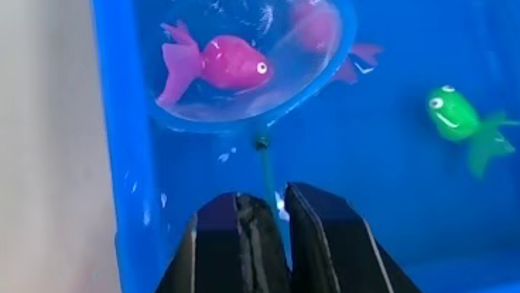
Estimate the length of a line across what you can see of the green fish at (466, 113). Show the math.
Actual size ≈ 4.0 cm
Edges: (442, 86), (503, 155)
Apparent size = √((503 - 442)² + (155 - 86)²) = 92 px
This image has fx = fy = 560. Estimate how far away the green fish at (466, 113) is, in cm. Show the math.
Distance from the camera = focal length · actual size / apparent size = 560 · 4.0 / 92 = 24.3 cm
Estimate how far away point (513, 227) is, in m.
0.225
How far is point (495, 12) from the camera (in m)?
0.243
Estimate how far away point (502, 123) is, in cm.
23.0
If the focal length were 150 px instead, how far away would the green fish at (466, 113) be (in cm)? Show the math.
Distance from the camera = focal length · actual size / apparent size = 150 · 4.0 / 92 = 6.5 cm
